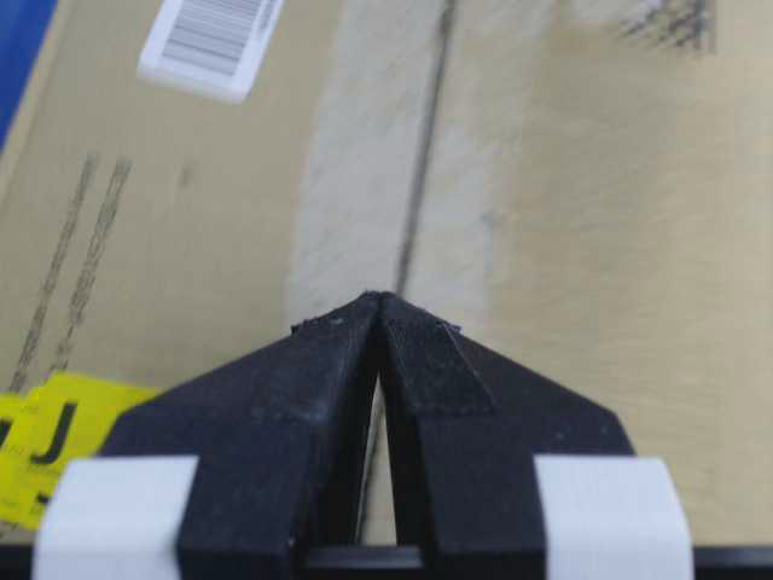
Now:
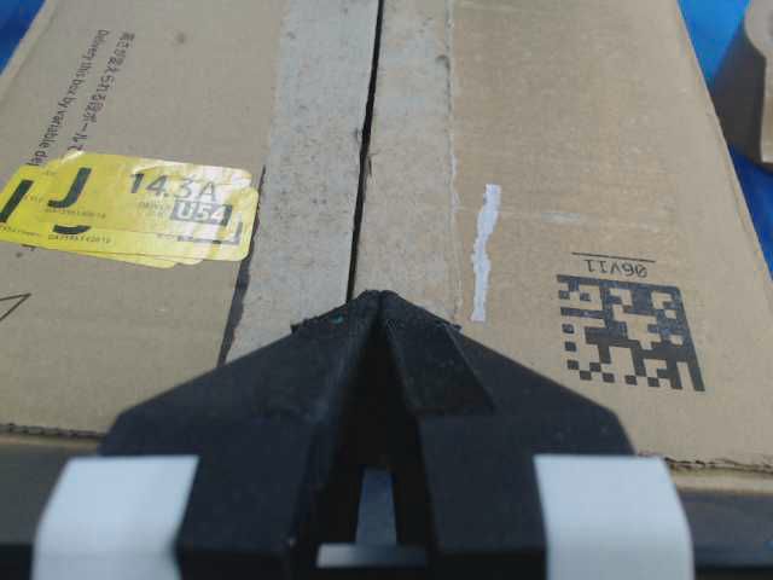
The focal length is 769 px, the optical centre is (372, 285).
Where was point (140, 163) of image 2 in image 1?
hidden
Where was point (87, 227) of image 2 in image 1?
hidden
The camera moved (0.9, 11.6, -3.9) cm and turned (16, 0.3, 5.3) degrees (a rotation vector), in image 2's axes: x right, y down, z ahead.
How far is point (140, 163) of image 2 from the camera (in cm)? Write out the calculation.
Match in image 1: hidden, so can't triangulate
Depth: about 19.6 cm
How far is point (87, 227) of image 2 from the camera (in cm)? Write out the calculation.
Match in image 1: hidden, so can't triangulate
Depth: about 18.6 cm
